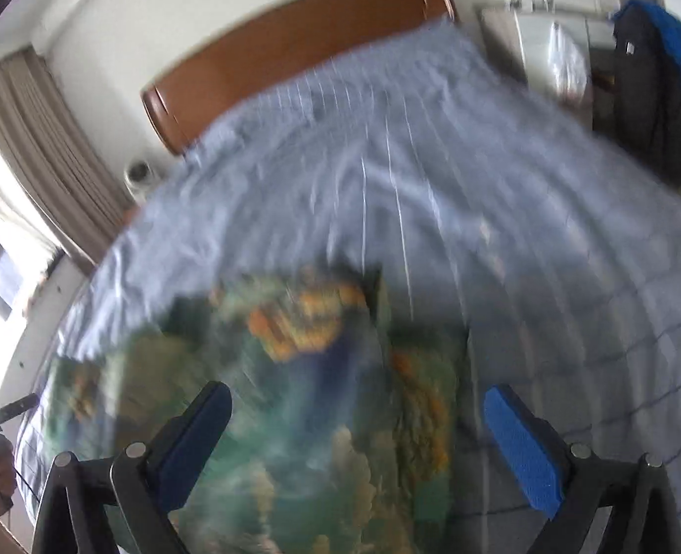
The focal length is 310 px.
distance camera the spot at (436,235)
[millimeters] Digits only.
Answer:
334
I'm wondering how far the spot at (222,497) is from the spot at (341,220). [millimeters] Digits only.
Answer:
368
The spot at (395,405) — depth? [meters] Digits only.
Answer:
0.166
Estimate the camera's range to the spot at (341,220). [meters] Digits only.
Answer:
0.431
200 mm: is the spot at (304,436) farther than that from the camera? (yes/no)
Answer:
no
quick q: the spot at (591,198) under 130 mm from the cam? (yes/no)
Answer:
no
